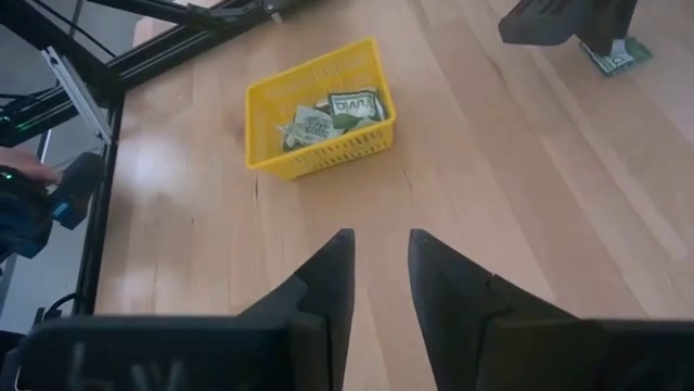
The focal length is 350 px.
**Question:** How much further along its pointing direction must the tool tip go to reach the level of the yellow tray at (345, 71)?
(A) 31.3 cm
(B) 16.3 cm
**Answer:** (A)

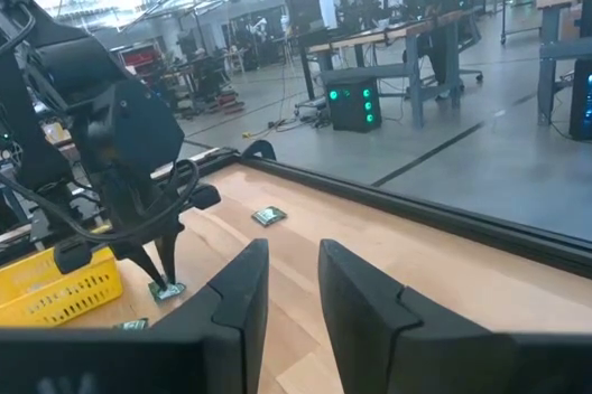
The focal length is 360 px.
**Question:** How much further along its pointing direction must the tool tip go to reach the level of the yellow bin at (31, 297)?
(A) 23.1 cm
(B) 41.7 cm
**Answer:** (A)

